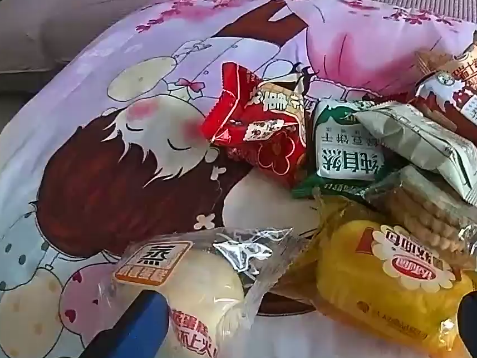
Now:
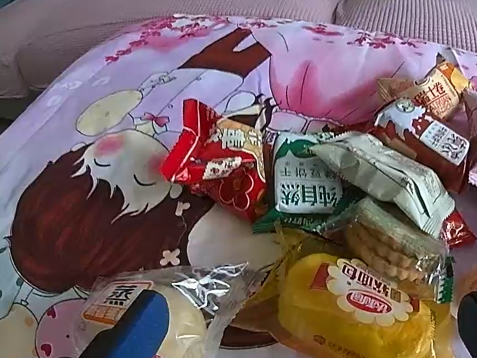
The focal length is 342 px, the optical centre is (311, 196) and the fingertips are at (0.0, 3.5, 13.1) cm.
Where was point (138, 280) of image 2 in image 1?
[175, 240]
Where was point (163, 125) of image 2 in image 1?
[199, 91]
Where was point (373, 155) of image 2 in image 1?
[416, 124]
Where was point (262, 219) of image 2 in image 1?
[302, 184]
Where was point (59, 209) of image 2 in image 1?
[88, 174]
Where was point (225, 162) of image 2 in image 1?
[267, 124]
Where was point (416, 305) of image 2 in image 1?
[457, 275]
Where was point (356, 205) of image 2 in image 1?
[399, 172]
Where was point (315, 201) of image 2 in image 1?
[357, 168]
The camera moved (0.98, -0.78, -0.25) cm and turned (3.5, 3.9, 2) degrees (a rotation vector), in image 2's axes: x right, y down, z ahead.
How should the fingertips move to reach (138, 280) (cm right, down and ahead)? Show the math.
In image 1: (175, 240)
Lens distortion: too large to triangulate
Depth by eye: about 13.8 cm
Right of the camera: about -7.8 cm
Down from the camera: about 3.8 cm
From the fingertips = (right, down, depth) - fingertips = (-7.8, 3.8, 13.8) - (0.0, 3.5, 13.1) = (-7.8, 0.3, 0.7) cm
Would closing now pinch that exact spot? no
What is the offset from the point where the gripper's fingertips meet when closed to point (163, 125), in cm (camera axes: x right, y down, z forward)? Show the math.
In image 1: (199, 91)
Lens distortion: too large to triangulate
Depth by eye: about 24.8 cm
Right of the camera: about -11.6 cm
Down from the camera: about -5.6 cm
From the fingertips = (right, down, depth) - fingertips = (-11.6, -5.6, 24.8) - (0.0, 3.5, 13.1) = (-11.6, -9.1, 11.7) cm
Would closing now pinch that exact spot? no
